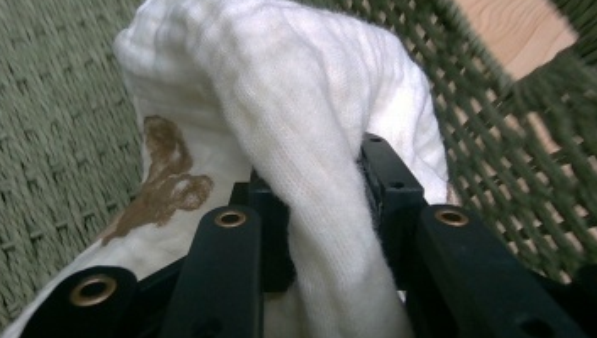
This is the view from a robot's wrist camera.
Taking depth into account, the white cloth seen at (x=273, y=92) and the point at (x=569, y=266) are 14.6 centimeters apart.
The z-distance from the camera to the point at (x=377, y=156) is 9.8 centimeters.
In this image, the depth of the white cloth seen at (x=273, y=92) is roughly 8.6 centimeters.
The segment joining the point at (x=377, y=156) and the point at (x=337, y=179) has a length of 2.0 centimeters.
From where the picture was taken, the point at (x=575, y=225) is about 14.4 centimeters away.
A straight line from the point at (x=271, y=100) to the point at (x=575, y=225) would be 13.4 centimeters long.
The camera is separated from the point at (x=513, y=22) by 27.0 centimeters.
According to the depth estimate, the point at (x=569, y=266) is 15.2 centimeters from the camera.
